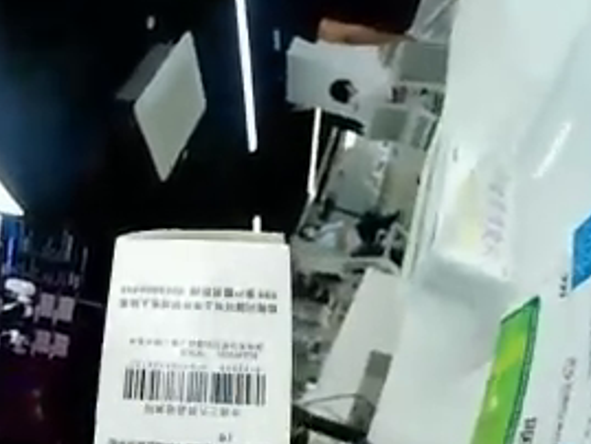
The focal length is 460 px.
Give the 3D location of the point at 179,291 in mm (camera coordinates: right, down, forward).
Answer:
(-30, 18, 116)

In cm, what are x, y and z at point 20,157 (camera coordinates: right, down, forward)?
(-159.8, -43.3, 240.2)

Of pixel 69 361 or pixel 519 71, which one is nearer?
pixel 519 71

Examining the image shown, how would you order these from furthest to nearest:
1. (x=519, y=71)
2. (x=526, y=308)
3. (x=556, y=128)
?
(x=519, y=71), (x=556, y=128), (x=526, y=308)

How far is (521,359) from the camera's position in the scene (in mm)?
195

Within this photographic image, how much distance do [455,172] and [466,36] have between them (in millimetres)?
625

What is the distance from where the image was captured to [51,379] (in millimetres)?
905

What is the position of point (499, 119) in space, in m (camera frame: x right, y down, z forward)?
(0.233, -0.117, 0.478)

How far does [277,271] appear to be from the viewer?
124 millimetres

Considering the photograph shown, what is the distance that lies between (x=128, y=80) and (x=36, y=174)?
1044 mm

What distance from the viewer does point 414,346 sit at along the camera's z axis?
0.587 metres

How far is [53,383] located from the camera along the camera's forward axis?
2.981 feet

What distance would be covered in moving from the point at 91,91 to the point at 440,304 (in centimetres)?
294.7

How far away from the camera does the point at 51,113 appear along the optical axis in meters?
2.546

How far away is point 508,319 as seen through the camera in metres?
0.226

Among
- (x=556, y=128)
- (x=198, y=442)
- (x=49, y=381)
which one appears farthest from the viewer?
(x=49, y=381)

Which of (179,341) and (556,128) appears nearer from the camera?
(179,341)

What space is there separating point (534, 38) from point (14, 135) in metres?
2.668

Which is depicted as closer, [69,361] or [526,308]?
[526,308]

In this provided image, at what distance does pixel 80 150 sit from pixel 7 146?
26.09 inches

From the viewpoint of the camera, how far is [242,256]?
124 mm

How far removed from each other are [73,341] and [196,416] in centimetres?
95.4

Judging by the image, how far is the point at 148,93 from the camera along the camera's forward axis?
3158 millimetres
